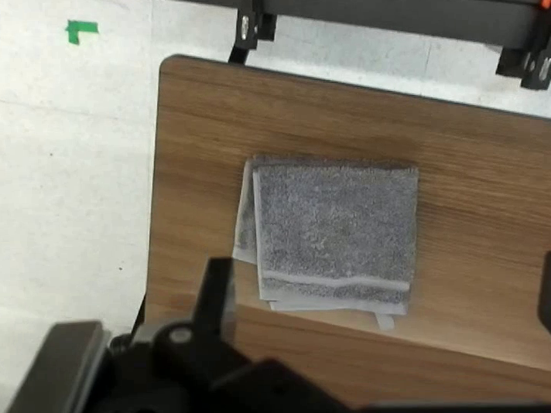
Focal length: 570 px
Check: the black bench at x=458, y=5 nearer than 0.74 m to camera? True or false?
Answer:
true
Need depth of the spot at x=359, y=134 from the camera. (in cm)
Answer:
57.8
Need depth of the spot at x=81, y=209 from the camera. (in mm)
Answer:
1601
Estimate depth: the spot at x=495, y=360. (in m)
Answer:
0.650
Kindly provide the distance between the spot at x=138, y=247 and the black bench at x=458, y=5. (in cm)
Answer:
128.9
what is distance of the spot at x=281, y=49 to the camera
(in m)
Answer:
1.264
